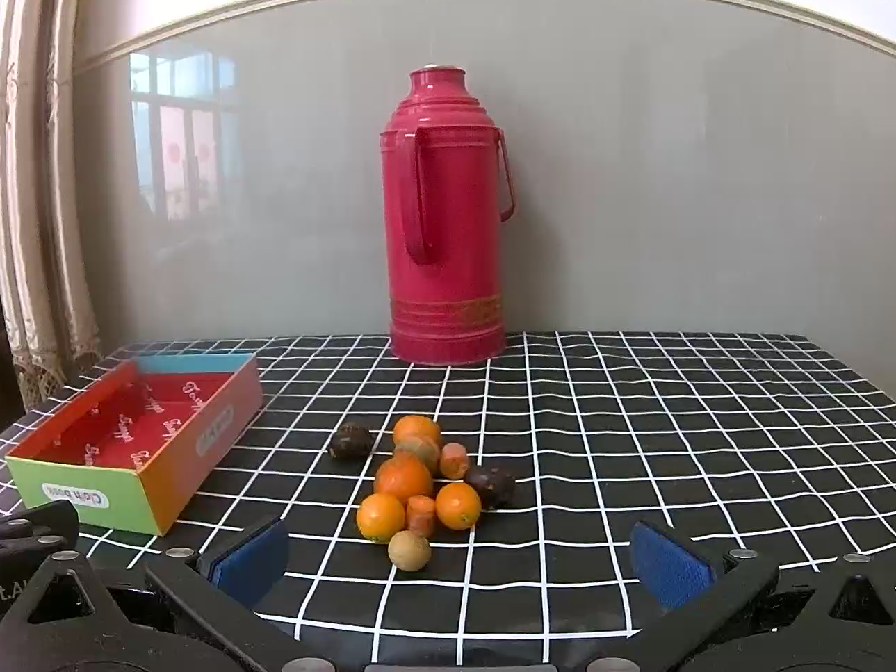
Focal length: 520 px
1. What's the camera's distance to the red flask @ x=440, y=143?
approximately 51 centimetres
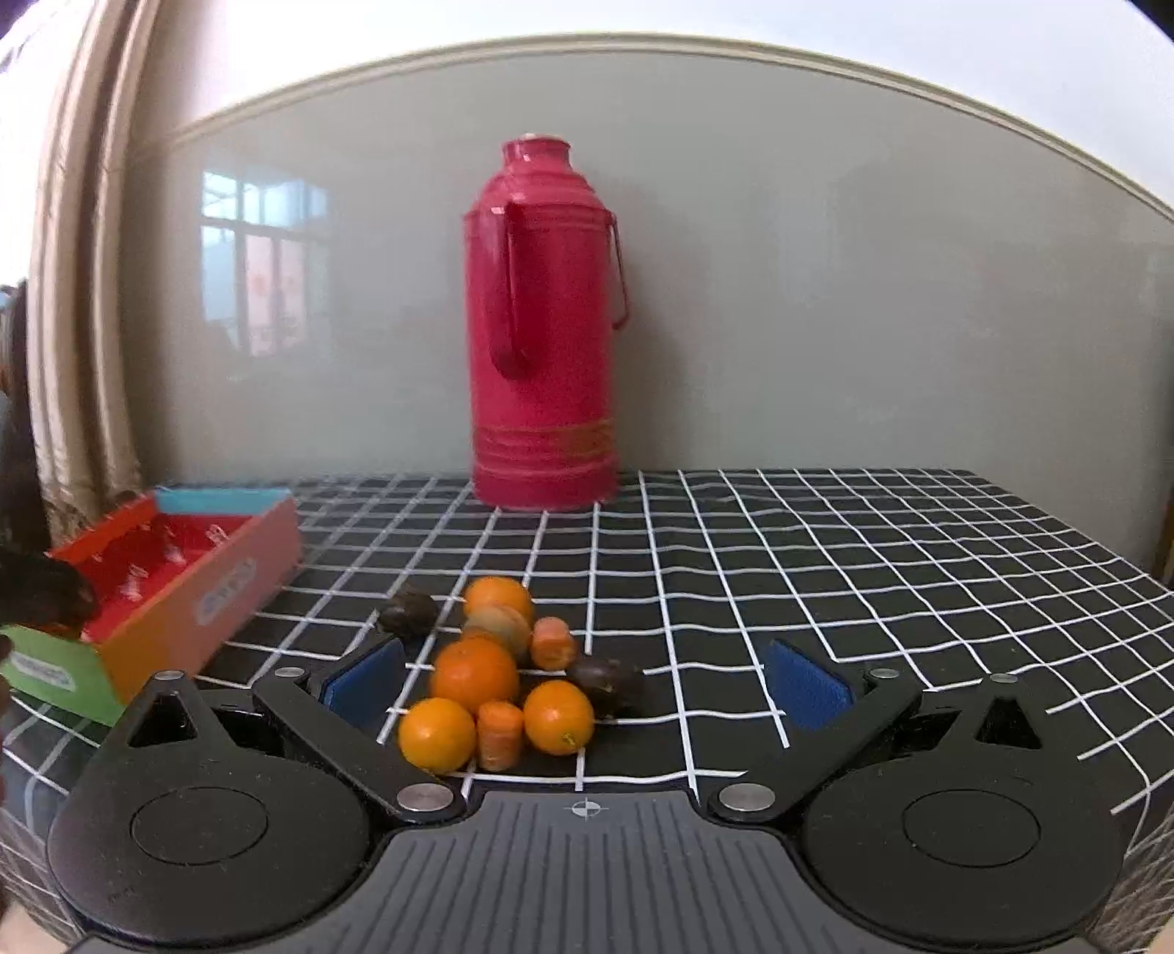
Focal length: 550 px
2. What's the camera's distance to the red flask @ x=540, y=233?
approximately 42 centimetres
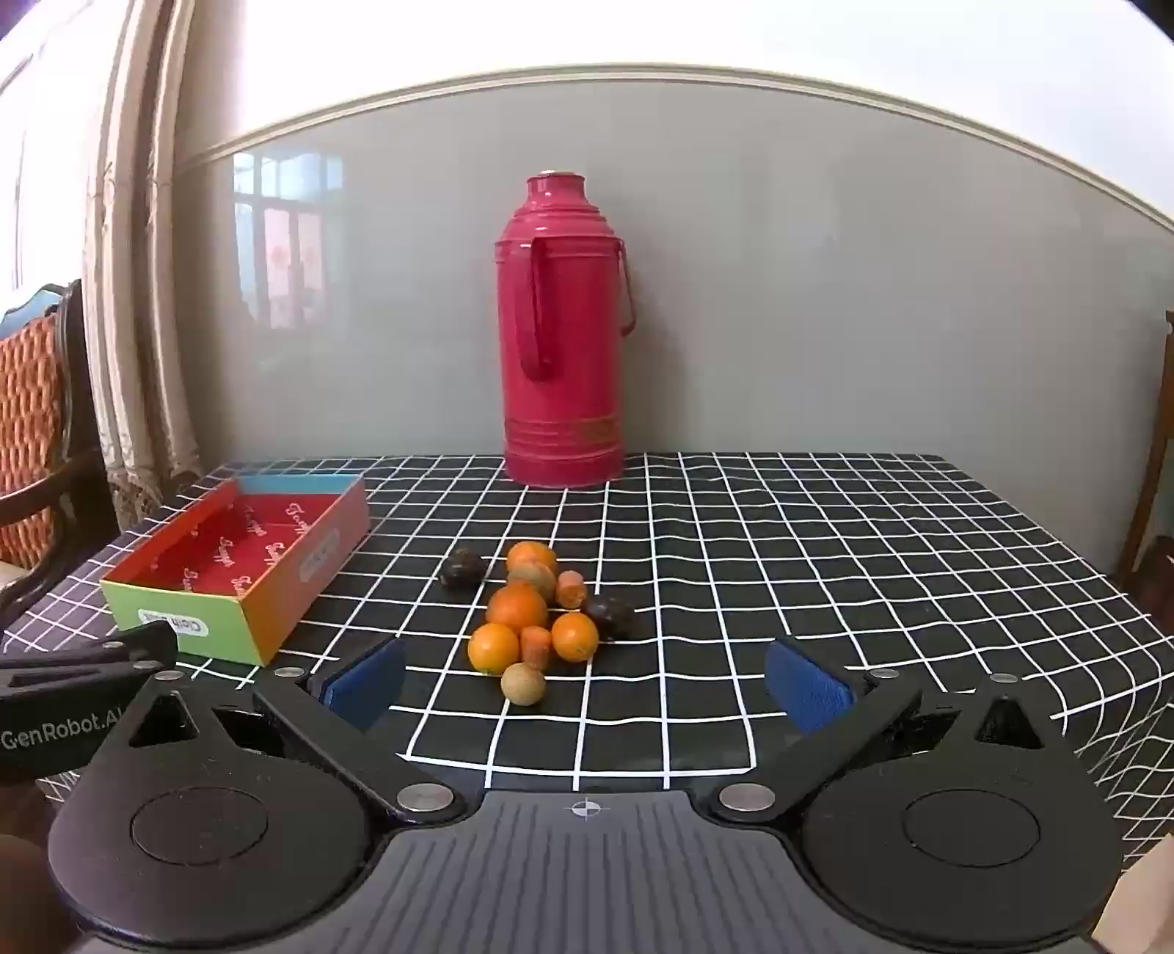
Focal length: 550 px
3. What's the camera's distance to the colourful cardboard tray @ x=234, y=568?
approximately 44 centimetres
